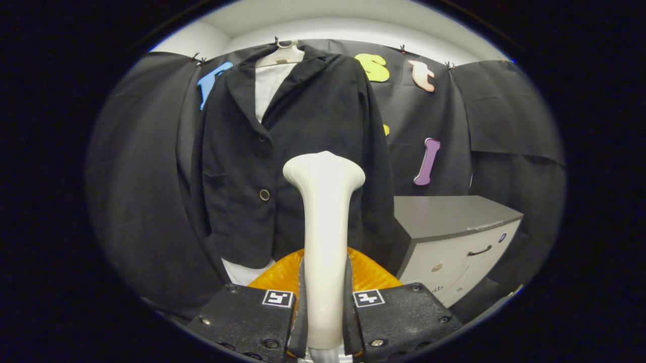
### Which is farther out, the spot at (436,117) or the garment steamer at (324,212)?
the spot at (436,117)

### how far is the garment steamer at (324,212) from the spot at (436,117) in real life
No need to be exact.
approx. 0.98 m

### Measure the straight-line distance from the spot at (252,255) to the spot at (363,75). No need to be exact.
approx. 0.56 m

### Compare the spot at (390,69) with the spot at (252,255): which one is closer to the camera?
the spot at (252,255)

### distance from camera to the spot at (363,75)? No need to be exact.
approx. 0.32 m

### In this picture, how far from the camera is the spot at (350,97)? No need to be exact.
approx. 0.30 m

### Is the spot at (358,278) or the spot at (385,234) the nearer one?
the spot at (358,278)

